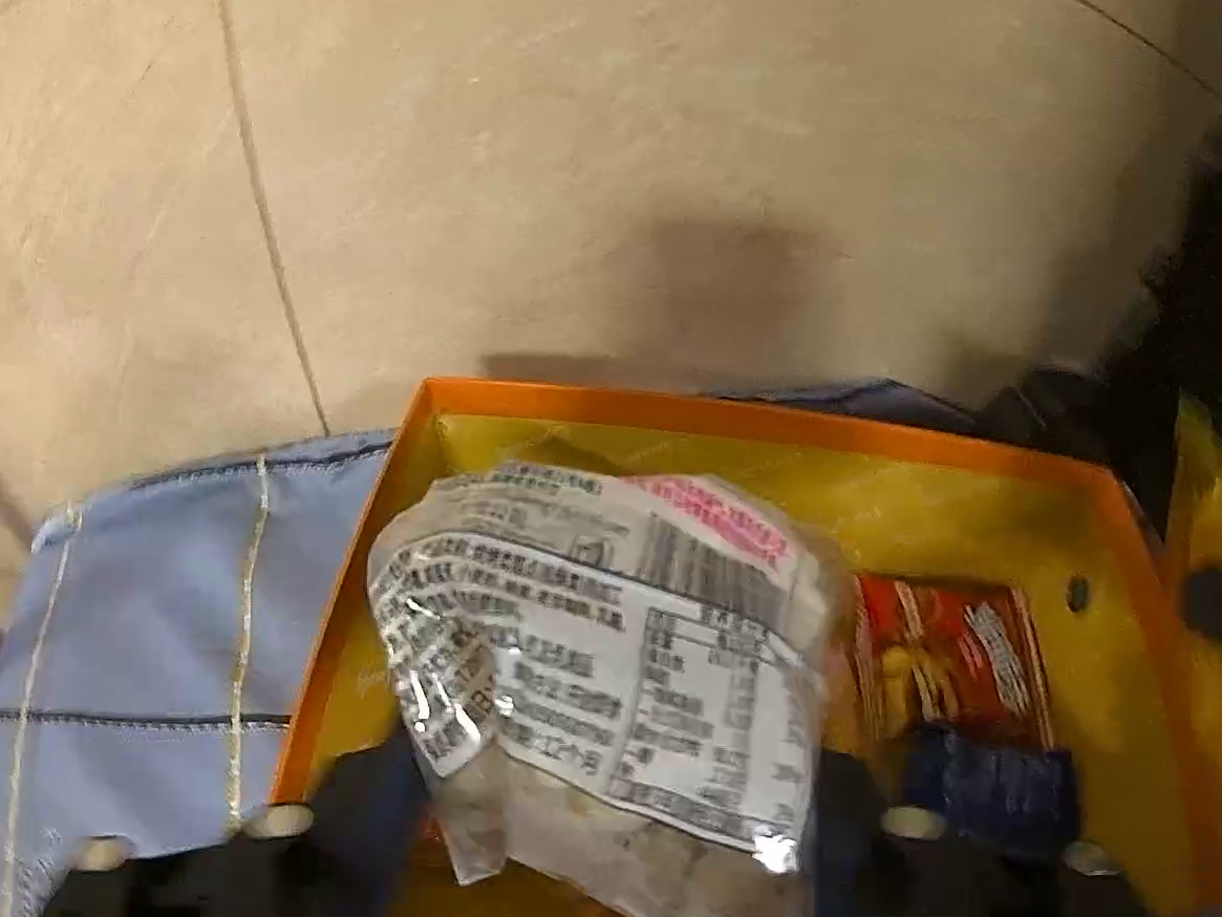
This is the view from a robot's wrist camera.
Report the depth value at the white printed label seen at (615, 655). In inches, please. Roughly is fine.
3 inches

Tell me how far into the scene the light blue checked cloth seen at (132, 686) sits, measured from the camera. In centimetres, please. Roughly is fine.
26 centimetres

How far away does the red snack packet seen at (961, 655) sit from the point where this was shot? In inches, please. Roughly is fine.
10 inches

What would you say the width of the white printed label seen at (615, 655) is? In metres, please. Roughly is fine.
0.06 metres

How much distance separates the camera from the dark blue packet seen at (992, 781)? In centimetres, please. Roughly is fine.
21 centimetres

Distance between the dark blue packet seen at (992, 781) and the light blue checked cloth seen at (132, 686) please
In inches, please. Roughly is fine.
16 inches

